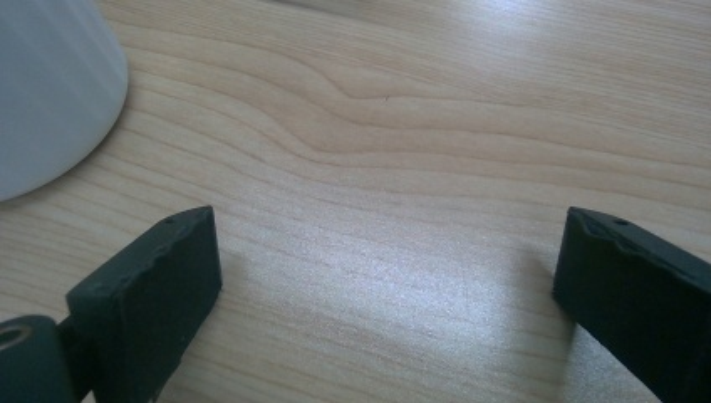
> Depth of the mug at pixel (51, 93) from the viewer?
9.6cm
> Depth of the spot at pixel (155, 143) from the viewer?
12.1cm
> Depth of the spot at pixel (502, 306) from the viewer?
9.7cm
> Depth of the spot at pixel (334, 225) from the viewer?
10.7cm
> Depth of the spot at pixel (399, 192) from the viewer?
11.2cm
